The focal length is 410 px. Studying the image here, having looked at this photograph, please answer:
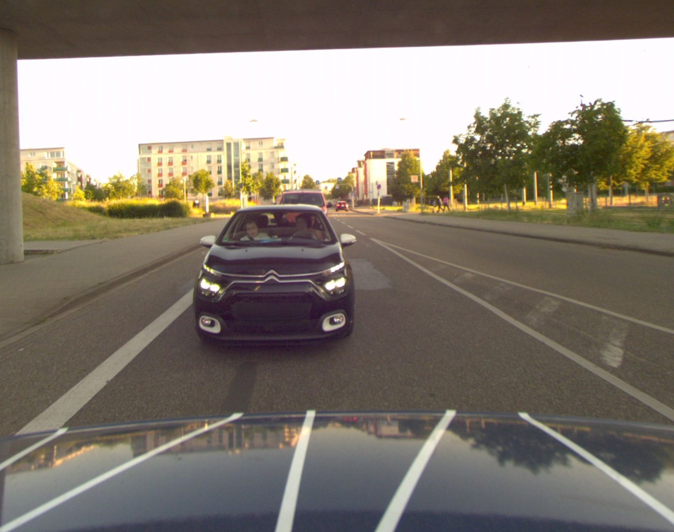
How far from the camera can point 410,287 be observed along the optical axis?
7.80 meters

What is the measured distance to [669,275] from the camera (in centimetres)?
900

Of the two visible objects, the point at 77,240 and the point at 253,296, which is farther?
the point at 77,240

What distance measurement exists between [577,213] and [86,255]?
21531 millimetres

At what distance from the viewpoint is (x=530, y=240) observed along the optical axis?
16.1 m

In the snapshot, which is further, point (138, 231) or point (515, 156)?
point (515, 156)

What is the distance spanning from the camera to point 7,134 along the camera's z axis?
8857mm

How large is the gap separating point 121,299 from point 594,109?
21830 millimetres

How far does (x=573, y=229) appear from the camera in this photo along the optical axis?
1787 centimetres

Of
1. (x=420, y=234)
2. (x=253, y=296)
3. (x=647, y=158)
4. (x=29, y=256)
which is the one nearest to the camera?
(x=253, y=296)

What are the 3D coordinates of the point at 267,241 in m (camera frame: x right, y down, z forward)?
(-1.13, -0.41, 6.59)

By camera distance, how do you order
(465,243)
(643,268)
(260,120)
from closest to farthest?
(643,268)
(465,243)
(260,120)

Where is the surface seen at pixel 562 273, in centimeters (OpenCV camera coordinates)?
(472, 11, 913)

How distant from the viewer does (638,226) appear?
60.8 feet

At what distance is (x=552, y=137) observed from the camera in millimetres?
19889

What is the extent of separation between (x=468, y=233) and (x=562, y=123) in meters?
7.24

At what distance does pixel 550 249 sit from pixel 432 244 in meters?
3.52

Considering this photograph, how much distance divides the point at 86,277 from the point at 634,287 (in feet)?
34.4

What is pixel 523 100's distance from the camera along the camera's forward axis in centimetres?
2637

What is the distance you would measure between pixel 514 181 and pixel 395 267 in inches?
877

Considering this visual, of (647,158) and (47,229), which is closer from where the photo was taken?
(47,229)

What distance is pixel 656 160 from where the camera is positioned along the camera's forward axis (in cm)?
4678

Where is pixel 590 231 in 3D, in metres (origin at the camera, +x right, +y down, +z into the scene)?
(9.98, -1.46, 17.04)
